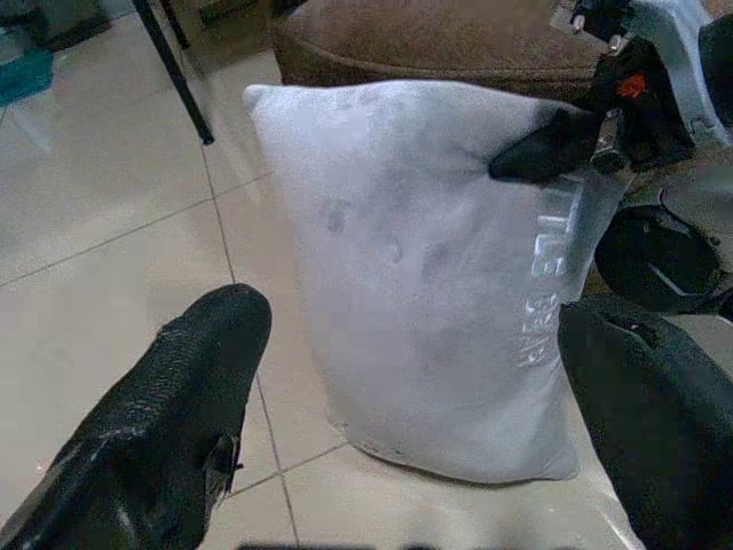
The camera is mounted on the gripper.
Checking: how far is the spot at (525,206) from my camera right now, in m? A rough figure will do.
Approximately 0.32m.
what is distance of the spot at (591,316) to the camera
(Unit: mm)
Depth: 89mm.
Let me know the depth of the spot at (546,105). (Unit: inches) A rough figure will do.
11in or so.
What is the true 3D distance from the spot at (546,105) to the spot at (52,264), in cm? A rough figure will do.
Around 91cm.
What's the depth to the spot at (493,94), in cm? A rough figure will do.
The depth is 29cm.
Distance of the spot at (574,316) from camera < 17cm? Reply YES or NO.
YES
